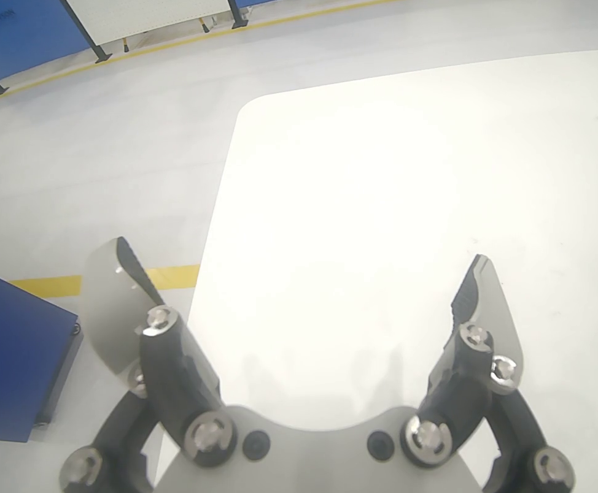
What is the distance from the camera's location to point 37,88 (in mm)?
3076

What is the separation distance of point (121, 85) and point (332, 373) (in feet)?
10.31

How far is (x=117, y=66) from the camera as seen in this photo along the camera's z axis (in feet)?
9.33

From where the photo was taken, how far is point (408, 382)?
0.23m

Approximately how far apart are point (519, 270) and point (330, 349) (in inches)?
7.59

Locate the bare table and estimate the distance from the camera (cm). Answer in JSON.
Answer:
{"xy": [401, 163], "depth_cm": 36.7}

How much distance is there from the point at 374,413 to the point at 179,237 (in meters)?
1.31

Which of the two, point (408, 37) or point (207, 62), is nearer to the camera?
point (408, 37)

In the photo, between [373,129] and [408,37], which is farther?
[408,37]

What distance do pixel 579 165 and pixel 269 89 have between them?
196.0 centimetres

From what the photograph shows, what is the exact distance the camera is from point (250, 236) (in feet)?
1.15

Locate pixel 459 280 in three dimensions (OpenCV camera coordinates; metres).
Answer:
(0.151, 0.032, 0.266)

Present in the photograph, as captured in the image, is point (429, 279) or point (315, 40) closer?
point (429, 279)

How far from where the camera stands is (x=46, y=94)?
2.89 m

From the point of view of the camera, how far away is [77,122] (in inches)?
91.67

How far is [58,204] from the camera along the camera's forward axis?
1.75m

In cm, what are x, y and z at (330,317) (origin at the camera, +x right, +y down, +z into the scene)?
(3.0, 6.7, 27.5)

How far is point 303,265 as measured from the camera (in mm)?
313
